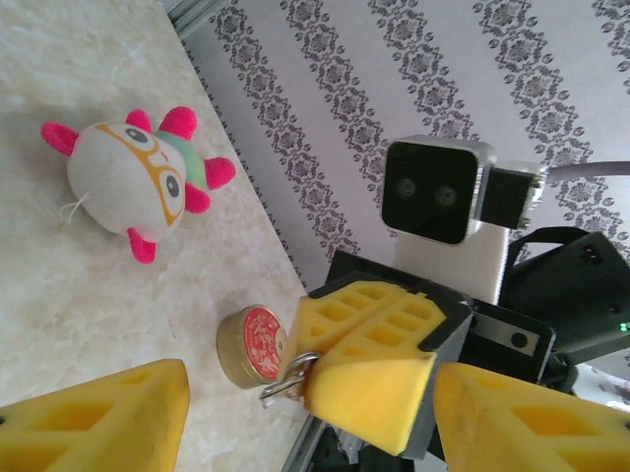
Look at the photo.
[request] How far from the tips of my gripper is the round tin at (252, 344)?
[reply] Something like 38.2 cm.
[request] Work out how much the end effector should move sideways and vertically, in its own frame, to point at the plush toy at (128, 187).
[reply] Shift 16.3 cm to the left and 3.7 cm down.
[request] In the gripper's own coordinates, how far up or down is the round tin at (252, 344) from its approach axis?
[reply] The up/down offset of the round tin at (252, 344) from the tool axis, in gripper coordinates, is 24.1 cm down.
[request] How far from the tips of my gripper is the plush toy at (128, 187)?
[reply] Something like 30.7 cm.
